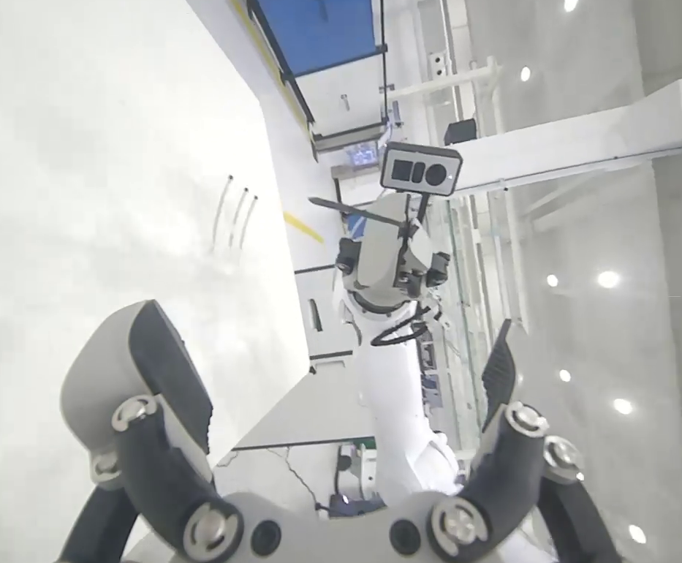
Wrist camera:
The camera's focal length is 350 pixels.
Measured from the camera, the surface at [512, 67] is 4.02 m away.
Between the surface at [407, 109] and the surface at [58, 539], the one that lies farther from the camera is the surface at [407, 109].
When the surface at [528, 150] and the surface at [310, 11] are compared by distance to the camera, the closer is the surface at [310, 11].
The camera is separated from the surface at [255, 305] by 0.56 m.
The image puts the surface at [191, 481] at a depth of 0.07 m.
